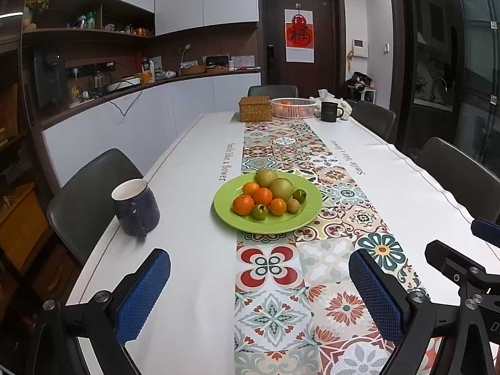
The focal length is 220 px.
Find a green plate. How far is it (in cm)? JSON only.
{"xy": [288, 222], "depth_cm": 39.0}
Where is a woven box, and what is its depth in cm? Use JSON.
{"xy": [255, 107], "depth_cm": 102.2}
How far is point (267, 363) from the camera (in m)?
0.193
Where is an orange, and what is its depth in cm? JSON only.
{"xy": [243, 204], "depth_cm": 40.8}
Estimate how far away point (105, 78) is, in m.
1.233
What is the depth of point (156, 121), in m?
1.612
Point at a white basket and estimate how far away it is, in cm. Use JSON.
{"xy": [284, 107], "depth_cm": 107.1}
